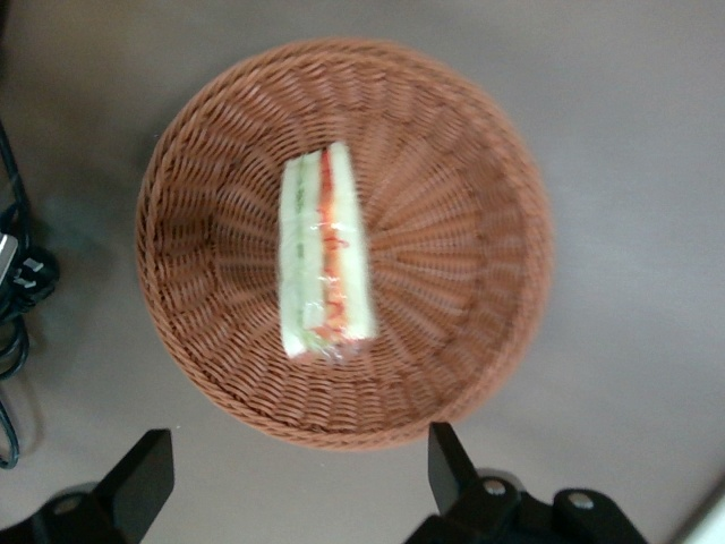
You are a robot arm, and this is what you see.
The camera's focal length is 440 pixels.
Operator: Find the basket. Give the pixel, then the depth in cm.
Robot: (x=465, y=260), 34.9cm
Operator: Can the camera see the sandwich right now?
Robot: Yes
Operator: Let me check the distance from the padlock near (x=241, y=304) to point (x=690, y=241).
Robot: I can't tell, because I don't see any padlock.
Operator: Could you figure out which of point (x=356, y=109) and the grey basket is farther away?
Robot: I can't tell, because I don't see any grey basket.
Operator: Depth reading at point (x=253, y=334)?
Robot: About 36.4cm
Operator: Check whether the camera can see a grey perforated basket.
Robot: No
